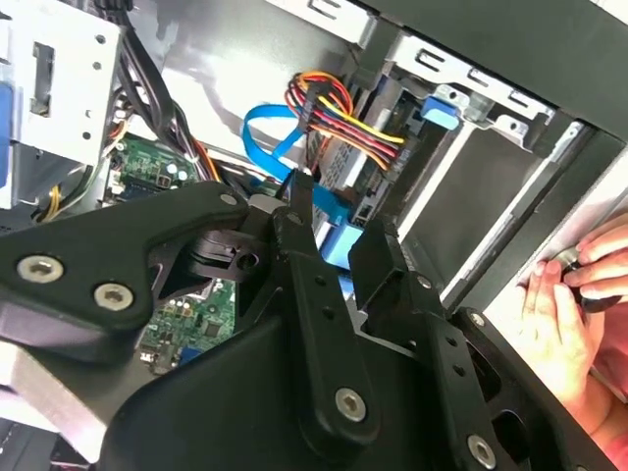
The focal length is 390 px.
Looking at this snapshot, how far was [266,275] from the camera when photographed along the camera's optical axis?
0.115 m

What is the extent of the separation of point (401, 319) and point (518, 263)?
131 mm

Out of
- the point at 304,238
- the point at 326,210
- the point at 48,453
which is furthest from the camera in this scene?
the point at 48,453

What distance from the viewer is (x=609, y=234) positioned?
399mm

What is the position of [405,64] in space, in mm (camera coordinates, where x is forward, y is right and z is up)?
(156, 38, 68)

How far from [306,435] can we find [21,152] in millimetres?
185

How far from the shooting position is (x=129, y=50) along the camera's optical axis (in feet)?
0.592

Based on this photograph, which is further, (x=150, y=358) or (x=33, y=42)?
(x=150, y=358)

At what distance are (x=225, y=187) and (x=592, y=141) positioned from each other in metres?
0.167

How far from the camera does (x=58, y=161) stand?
0.715 ft

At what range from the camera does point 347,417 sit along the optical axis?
0.063 m

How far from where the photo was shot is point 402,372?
3.46 inches

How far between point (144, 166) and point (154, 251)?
0.274 meters

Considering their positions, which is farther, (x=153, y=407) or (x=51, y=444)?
(x=51, y=444)

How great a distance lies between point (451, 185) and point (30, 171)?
0.860ft

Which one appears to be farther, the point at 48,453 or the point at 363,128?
the point at 48,453

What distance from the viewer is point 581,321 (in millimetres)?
414

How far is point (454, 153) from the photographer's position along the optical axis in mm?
194

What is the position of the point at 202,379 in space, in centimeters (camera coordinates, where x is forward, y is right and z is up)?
(6.5, -1.9, -2.5)

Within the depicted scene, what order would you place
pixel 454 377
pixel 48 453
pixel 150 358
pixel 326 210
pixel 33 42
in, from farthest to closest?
1. pixel 150 358
2. pixel 48 453
3. pixel 326 210
4. pixel 33 42
5. pixel 454 377

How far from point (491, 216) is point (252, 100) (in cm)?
20.8

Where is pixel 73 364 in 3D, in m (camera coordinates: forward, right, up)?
(0.064, -0.040, -0.022)

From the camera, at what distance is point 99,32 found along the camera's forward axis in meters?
0.146
